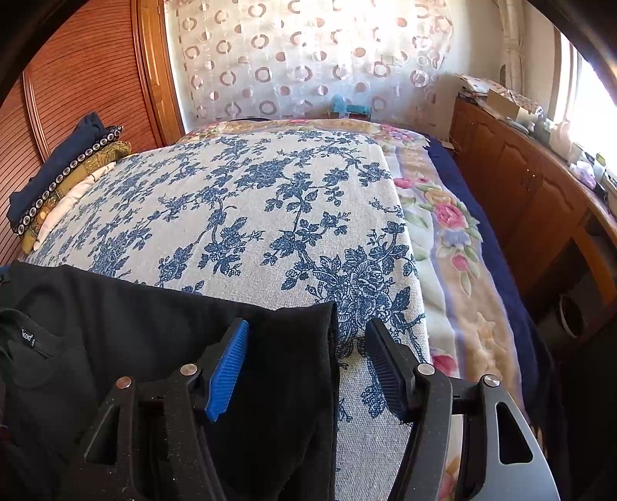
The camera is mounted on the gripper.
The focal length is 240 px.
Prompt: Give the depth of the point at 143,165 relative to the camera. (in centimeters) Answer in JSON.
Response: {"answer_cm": 31.7}

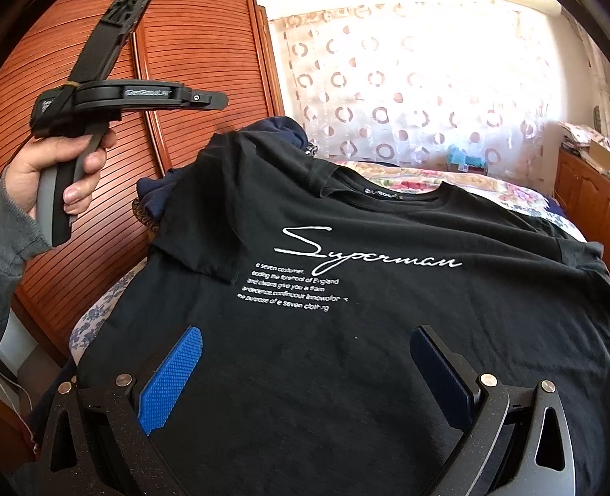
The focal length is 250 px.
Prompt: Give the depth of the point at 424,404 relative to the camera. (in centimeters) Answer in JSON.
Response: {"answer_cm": 12.8}

